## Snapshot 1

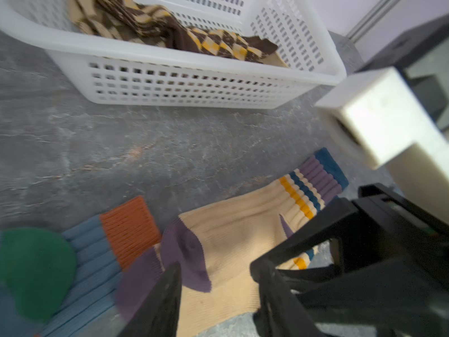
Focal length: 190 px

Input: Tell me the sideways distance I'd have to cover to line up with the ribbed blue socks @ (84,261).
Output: left: 109 millimeters
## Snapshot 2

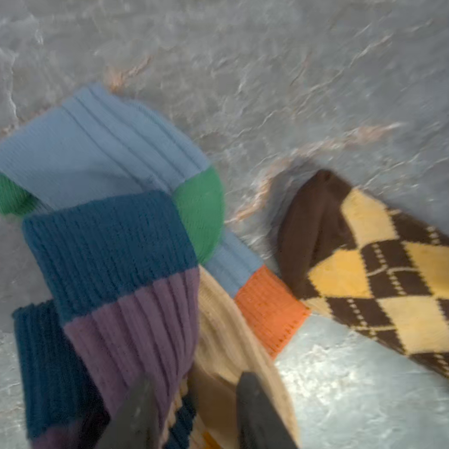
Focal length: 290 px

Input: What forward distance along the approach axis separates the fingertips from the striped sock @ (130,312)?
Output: approx. 19 millimeters
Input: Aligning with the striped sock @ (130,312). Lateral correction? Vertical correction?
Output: left: 21 millimeters, up: 15 millimeters
